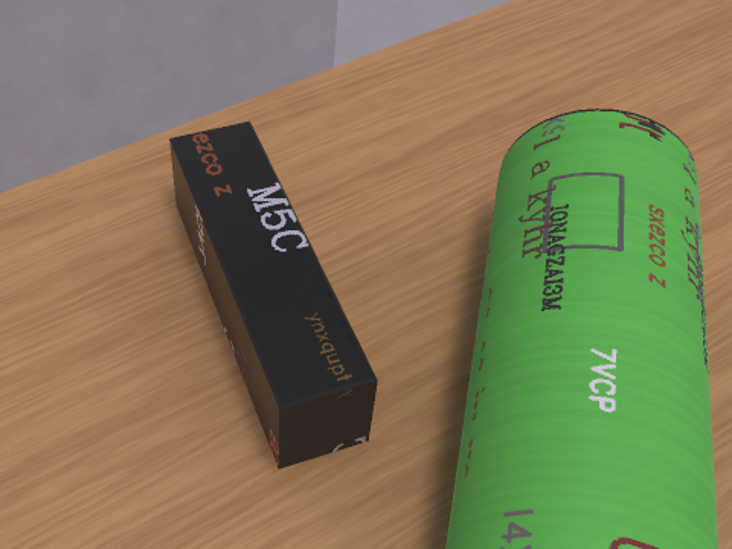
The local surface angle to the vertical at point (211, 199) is 90°.
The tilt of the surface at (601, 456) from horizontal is 6°.
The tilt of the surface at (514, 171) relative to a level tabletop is 64°.
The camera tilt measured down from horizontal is 49°.
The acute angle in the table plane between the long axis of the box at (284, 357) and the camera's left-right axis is 68°.
